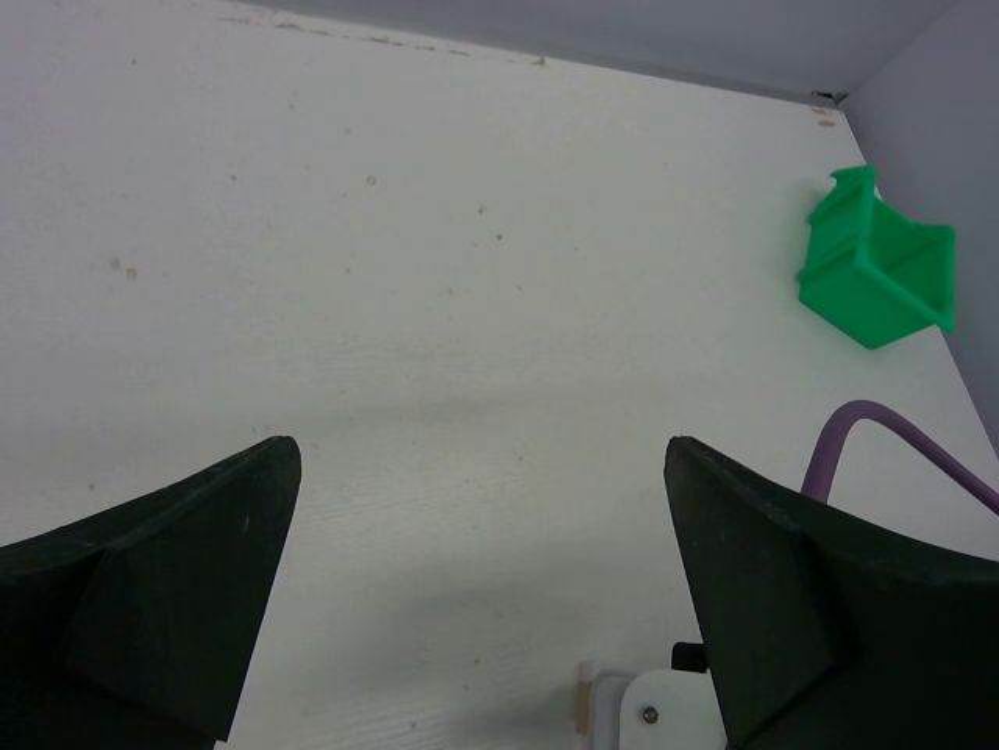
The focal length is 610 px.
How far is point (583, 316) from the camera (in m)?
0.50
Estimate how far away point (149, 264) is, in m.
0.38
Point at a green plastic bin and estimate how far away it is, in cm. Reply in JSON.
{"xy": [876, 277], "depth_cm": 55.4}
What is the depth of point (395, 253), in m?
0.45
